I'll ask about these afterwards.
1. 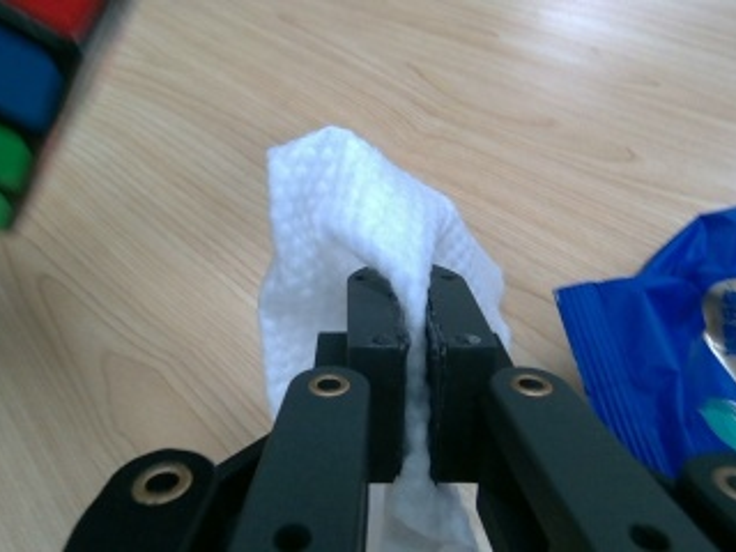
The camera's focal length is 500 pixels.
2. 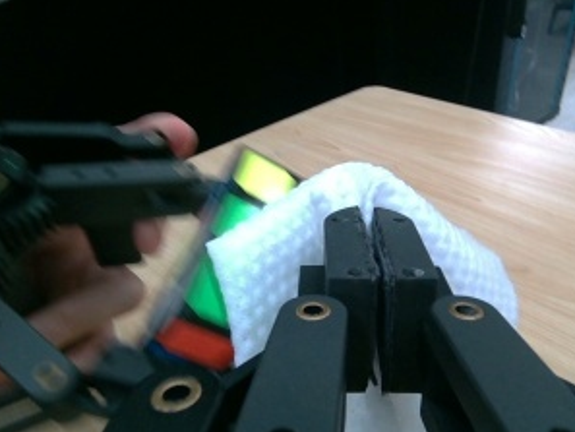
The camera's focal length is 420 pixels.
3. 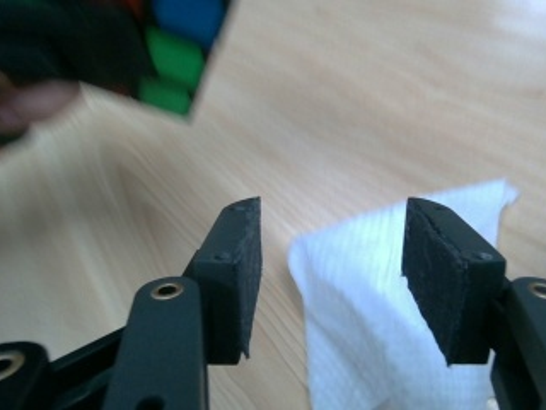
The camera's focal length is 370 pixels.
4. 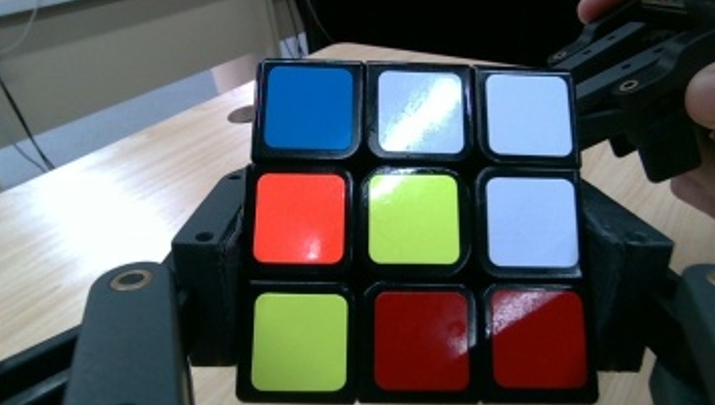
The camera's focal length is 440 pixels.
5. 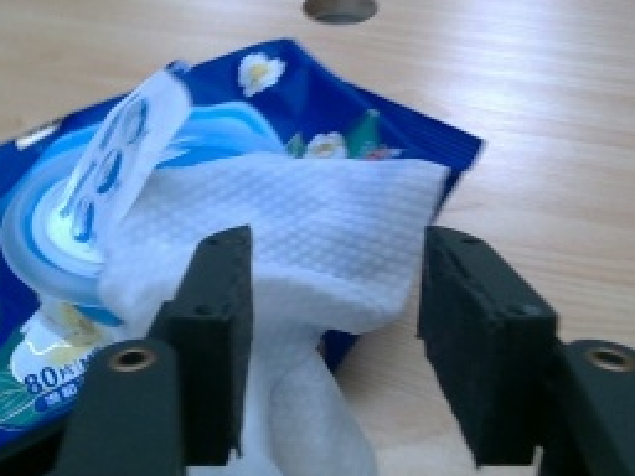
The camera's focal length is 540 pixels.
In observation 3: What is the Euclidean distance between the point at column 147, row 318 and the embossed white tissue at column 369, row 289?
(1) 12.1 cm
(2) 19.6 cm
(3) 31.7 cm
1

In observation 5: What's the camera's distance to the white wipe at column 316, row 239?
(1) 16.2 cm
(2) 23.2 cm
1

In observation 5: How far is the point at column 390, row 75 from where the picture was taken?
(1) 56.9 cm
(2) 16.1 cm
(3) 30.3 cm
3

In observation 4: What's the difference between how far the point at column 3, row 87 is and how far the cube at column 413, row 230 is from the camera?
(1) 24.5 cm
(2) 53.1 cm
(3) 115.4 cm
3

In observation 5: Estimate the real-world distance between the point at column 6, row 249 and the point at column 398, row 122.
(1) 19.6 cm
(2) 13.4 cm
2

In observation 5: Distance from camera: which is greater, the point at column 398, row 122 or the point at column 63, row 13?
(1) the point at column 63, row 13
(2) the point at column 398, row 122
1

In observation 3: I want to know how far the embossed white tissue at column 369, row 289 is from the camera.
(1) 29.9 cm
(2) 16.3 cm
2

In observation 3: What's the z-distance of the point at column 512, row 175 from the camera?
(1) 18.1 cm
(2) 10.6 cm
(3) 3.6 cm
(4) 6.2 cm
1

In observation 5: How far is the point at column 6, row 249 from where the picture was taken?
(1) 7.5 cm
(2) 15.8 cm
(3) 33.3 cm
2

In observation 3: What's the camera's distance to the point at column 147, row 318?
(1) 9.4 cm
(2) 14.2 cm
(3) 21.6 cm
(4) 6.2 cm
4

